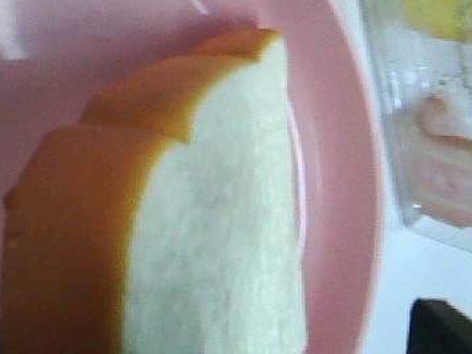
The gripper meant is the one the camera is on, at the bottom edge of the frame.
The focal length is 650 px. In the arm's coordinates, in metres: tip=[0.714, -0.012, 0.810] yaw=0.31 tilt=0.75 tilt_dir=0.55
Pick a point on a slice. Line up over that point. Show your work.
Slice: at (154, 332)
Spot straight below the gripper: (37, 253)
Gap right in the image ~ -0.025 m (as if seen from straight overhead; perspective puts the point's pixel right of the landing spot)
Gap up in the image ~ 0.015 m (as if seen from straight overhead; perspective puts the point's pixel below the landing spot)
Image right, in the arm's axes = (cos(yaw), sin(yaw)) = (cos(0.31), sin(0.31)) = (0.952, 0.305)
Image up, in the arm's axes = (-sin(yaw), cos(yaw)) = (-0.305, 0.952)
Move = gap right * image right + gap up * image up = -0.025 * (0.952, 0.305) + 0.015 * (-0.305, 0.952) = (-0.028, 0.007) m
New position = tip + move = (0.714, -0.012) + (-0.028, 0.007) = (0.686, -0.005) m
Length of the move = sqrt((-0.028)**2 + 0.007**2) = 0.029 m
Already lined up (within 0.02 m)? 0.029 >= 0.02, so no
